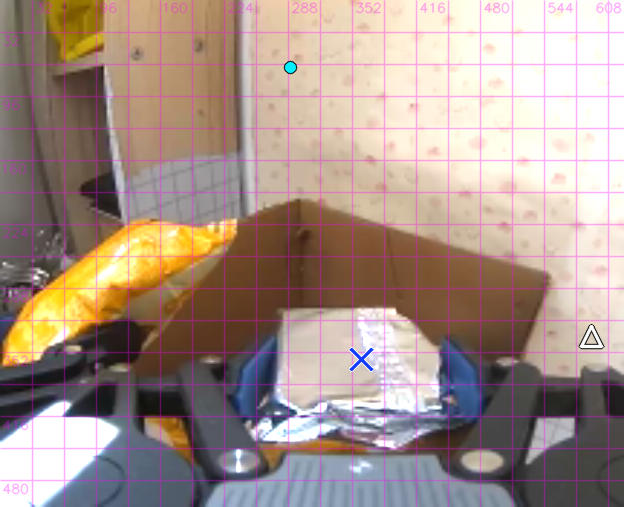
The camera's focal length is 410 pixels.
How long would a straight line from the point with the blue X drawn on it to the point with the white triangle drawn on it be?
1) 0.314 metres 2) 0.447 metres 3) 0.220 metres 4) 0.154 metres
3
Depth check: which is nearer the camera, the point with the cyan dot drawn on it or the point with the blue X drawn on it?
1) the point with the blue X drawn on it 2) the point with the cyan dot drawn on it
1
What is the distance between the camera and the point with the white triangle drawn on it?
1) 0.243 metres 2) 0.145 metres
1
